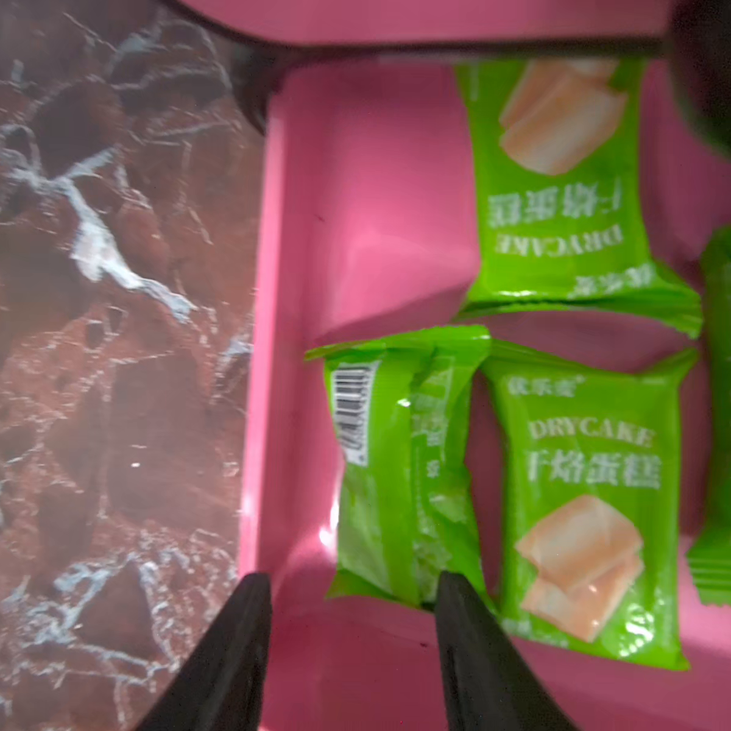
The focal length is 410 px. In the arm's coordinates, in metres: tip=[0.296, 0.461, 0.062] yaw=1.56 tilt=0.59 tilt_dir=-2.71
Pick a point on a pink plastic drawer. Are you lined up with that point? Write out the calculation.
Pink plastic drawer: pixel (367, 232)
Where the gripper would land: (369, 565)
Offset right in the picture ~ -0.004 m
Offset up in the picture ~ 0.089 m
Picture right, in the arm's axes = (cos(yaw), sin(yaw)) = (cos(1.56), sin(1.56)) = (0.011, 1.000)
Picture up, in the arm's axes = (-sin(yaw), cos(yaw)) = (-1.000, 0.011)
Move = offset right * picture right + offset up * picture up = -0.004 * (0.011, 1.000) + 0.089 * (-1.000, 0.011) = (-0.089, -0.003) m
New position = tip + move = (0.296, 0.461) + (-0.089, -0.003) = (0.207, 0.458) m
Length of the move = sqrt((-0.089)**2 + (-0.003)**2) = 0.089 m
Lined up (within 0.02 m)? 0.089 >= 0.02, so no
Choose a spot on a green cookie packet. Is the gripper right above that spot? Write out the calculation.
Green cookie packet: pixel (590, 424)
Where the gripper would land: (369, 565)
Offset right in the picture ~ 0.055 m
Offset up in the picture ~ 0.038 m
Picture right, in the arm's axes = (cos(yaw), sin(yaw)) = (cos(1.56), sin(1.56)) = (0.011, 1.000)
Picture up, in the arm's axes = (-sin(yaw), cos(yaw)) = (-1.000, 0.011)
Move = offset right * picture right + offset up * picture up = 0.055 * (0.011, 1.000) + 0.038 * (-1.000, 0.011) = (-0.037, 0.055) m
New position = tip + move = (0.296, 0.461) + (-0.037, 0.055) = (0.259, 0.516) m
Length of the move = sqrt((-0.037)**2 + 0.055**2) = 0.066 m
Lined up (within 0.02 m)? 0.066 >= 0.02, so no
